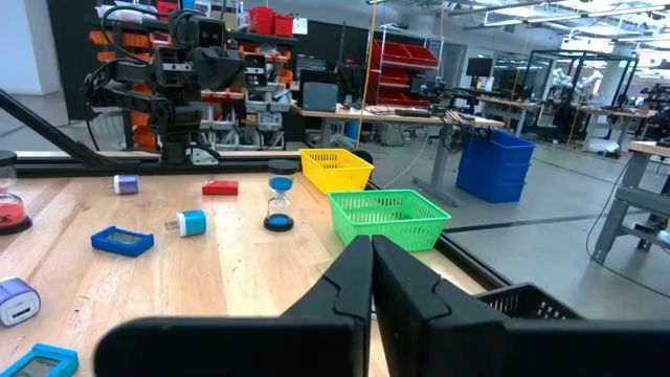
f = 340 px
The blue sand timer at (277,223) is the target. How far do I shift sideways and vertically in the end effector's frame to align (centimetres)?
9.8 cm to the left, 16.9 cm down

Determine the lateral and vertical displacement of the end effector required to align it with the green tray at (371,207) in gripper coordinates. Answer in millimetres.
44 mm to the right, 160 mm down

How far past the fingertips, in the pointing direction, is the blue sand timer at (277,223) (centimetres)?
Approx. 36.3 cm

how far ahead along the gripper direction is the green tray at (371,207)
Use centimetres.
Approx. 40.2 cm

